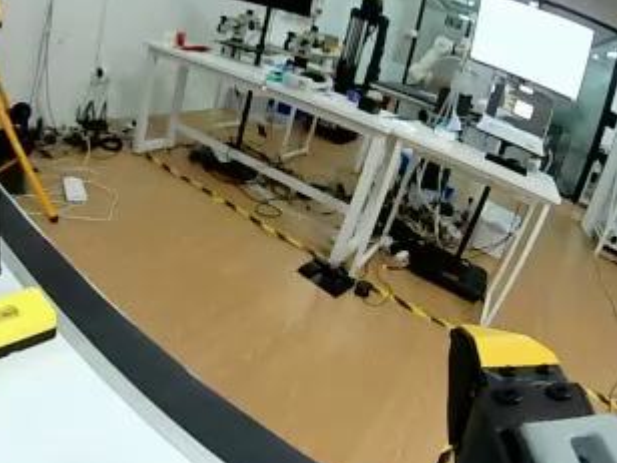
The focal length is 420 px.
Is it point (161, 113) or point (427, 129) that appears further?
point (161, 113)

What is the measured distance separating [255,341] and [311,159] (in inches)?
86.17

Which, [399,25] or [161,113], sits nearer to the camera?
[161,113]

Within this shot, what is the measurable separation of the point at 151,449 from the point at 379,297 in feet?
5.772

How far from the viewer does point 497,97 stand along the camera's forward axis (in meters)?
1.912

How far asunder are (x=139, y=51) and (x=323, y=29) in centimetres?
296.5

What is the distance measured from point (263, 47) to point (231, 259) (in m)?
1.382

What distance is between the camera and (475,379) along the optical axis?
8.4 cm

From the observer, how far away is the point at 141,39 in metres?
2.762

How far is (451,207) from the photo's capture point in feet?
9.359

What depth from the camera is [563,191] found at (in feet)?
15.970

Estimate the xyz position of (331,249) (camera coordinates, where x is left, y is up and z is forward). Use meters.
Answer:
(-0.123, -0.096, 2.236)

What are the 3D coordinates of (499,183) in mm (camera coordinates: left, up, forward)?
(-783, 156, 1586)

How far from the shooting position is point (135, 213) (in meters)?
1.963

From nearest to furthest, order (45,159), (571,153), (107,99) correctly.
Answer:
(45,159) → (107,99) → (571,153)

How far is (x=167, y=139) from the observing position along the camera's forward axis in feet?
8.988

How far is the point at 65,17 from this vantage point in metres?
2.130

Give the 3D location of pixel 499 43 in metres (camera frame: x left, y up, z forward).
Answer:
(-0.981, 0.839, 1.769)

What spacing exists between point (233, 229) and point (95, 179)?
825 mm

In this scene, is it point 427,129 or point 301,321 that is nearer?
point 301,321

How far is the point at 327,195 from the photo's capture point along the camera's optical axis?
2.324 meters

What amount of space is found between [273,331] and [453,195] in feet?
6.736

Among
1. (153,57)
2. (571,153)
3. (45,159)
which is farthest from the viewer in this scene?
(571,153)
